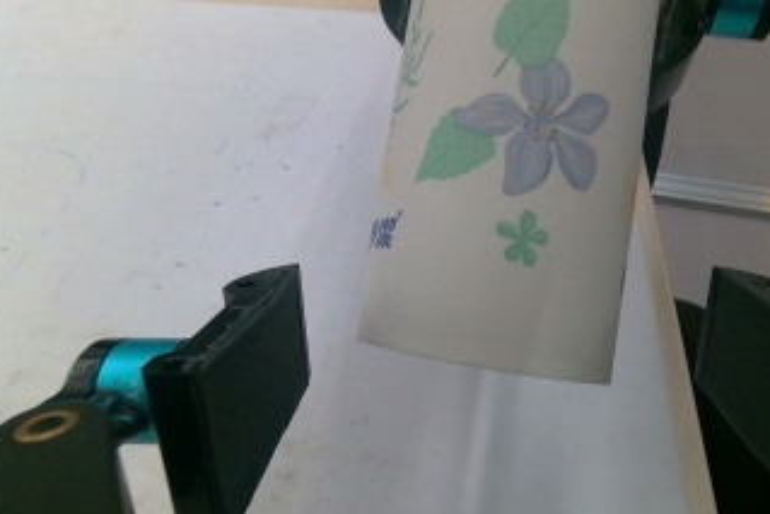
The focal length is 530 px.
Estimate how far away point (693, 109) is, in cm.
126.9
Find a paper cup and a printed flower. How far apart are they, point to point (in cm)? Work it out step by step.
Paper cup: at (500, 230), depth ≈ 10.8 cm
Printed flower: at (551, 129), depth ≈ 11.0 cm
Gap across the image ≈ 2.4 cm
Depth gap = 11.0 − 10.8 = 0.2 cm
Distance = √(gap across the image² + depth gap²) = √(2.4² + 0.2²) = 2.4 cm
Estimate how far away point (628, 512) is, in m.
0.183
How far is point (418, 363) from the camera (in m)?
0.218
